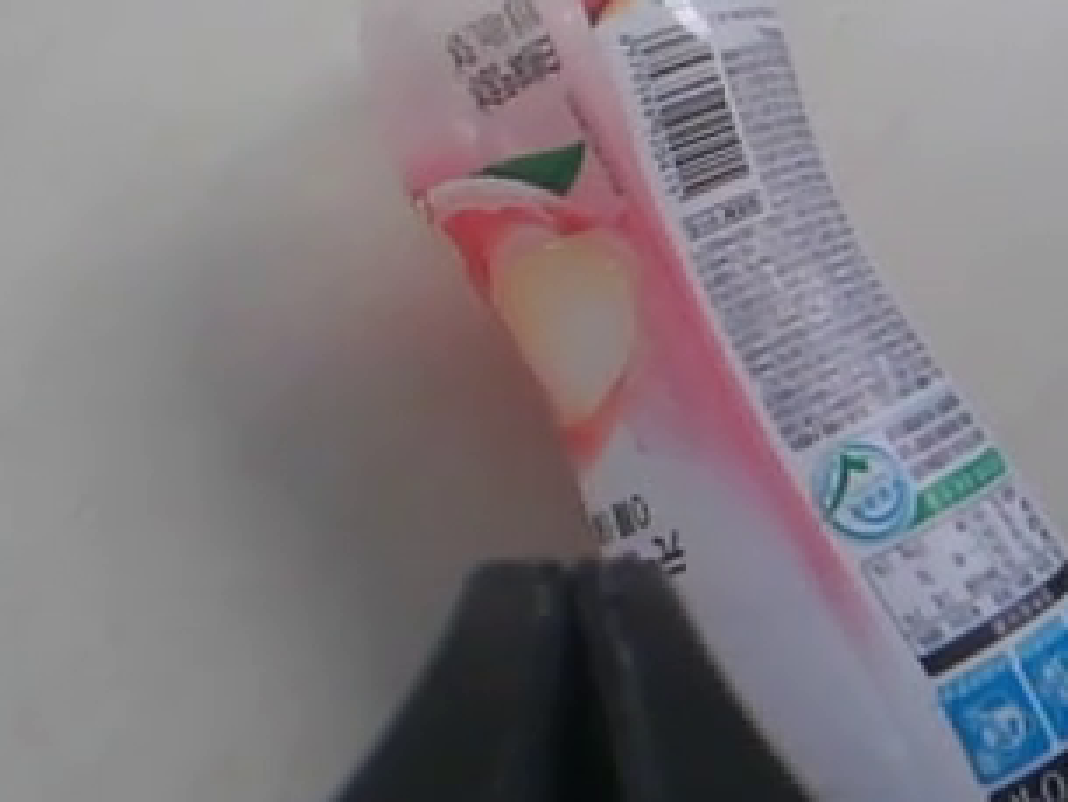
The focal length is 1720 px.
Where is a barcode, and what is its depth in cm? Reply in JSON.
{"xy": [681, 71], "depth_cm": 24.5}
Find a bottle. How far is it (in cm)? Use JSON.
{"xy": [579, 61], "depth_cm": 24.3}
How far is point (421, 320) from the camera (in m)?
0.294
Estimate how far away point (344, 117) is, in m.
0.301
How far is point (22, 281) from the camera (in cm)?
28.2
